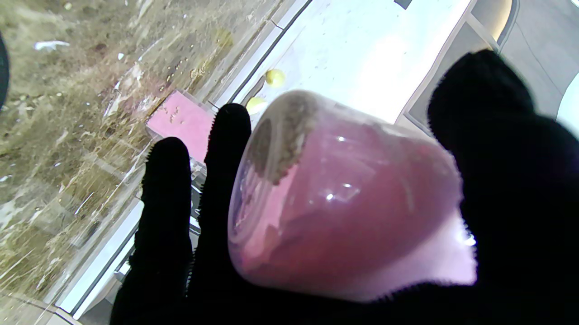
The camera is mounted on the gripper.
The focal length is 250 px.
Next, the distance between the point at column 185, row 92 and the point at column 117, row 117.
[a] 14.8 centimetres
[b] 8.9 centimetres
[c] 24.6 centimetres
b
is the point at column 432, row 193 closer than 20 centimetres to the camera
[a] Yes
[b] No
a
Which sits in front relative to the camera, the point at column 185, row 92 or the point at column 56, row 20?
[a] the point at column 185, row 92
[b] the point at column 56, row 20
b
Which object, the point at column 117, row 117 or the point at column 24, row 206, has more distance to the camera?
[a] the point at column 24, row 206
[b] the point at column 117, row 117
b
